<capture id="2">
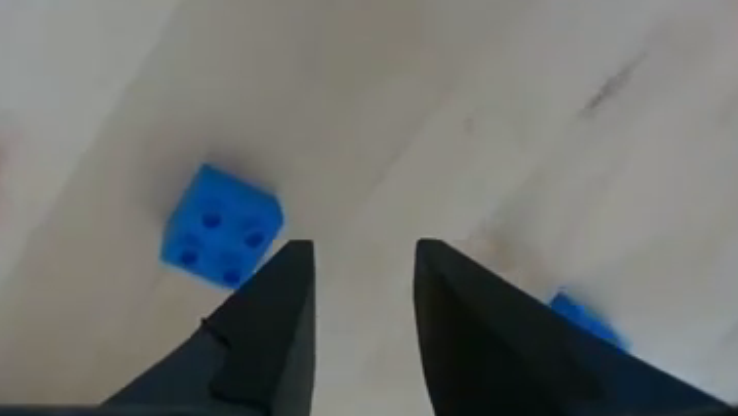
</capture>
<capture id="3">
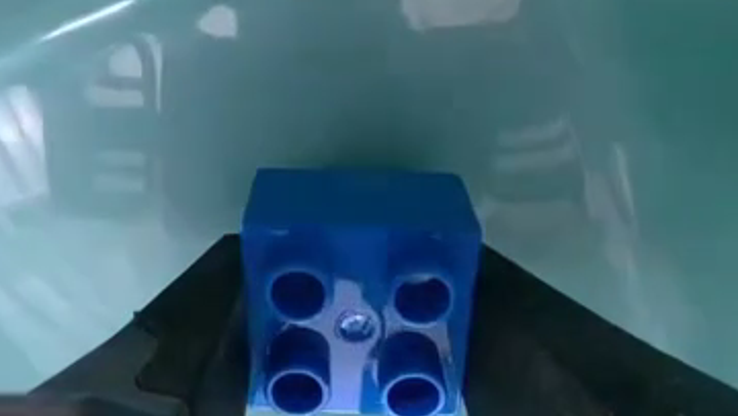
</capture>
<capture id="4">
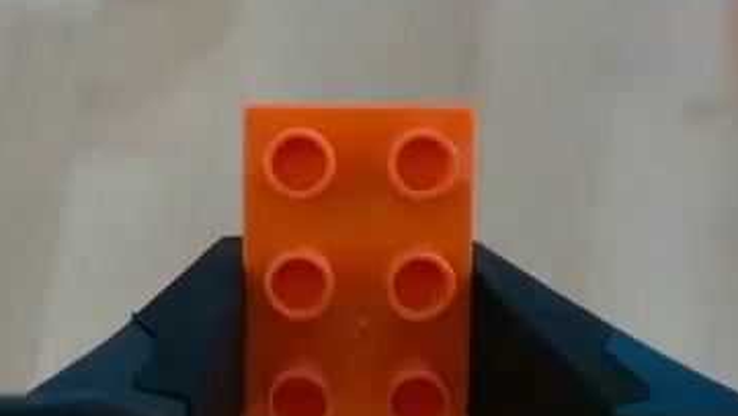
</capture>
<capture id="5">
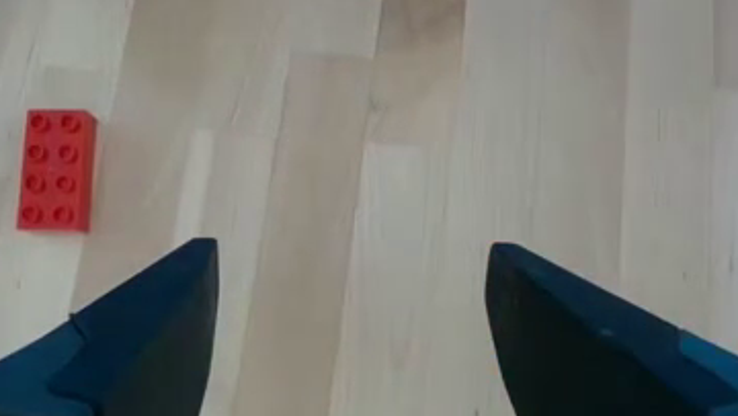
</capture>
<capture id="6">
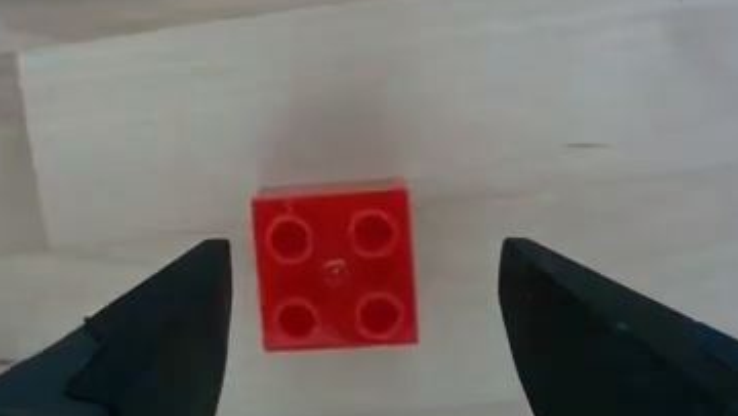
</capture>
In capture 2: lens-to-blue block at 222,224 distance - 22 cm.
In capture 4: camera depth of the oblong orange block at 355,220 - 9 cm.
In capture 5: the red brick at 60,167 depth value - 33 cm.
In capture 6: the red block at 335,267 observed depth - 13 cm.
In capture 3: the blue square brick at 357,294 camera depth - 9 cm.
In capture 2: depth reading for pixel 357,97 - 23 cm.
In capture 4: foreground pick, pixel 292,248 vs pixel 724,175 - Pixel 292,248.
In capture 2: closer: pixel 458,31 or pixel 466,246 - Pixel 458,31.
